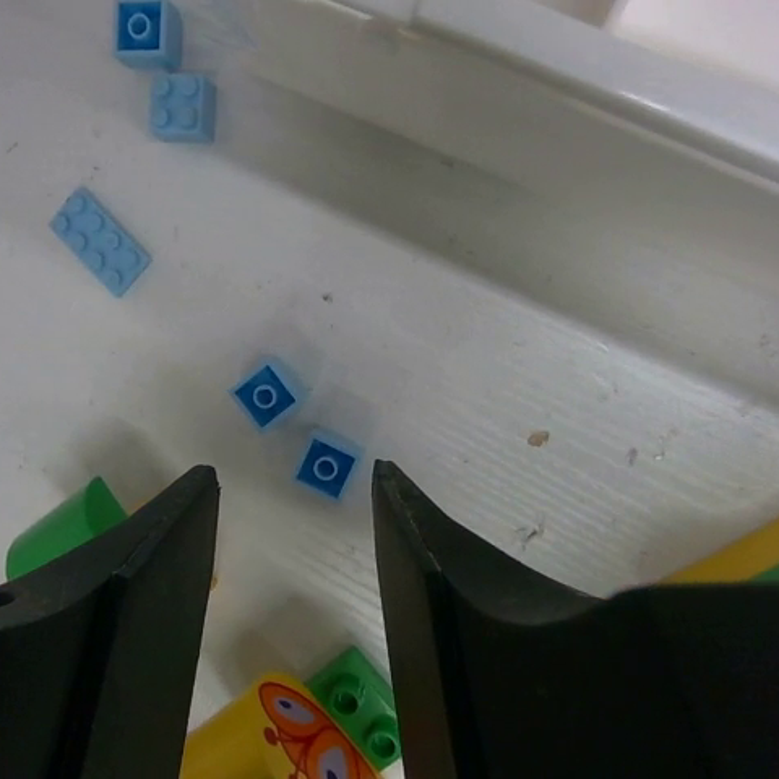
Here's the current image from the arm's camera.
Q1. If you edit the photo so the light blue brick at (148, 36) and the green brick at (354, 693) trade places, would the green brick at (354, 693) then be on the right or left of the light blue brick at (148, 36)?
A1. Left

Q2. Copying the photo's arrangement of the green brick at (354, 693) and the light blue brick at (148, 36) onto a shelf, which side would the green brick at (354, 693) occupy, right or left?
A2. Right

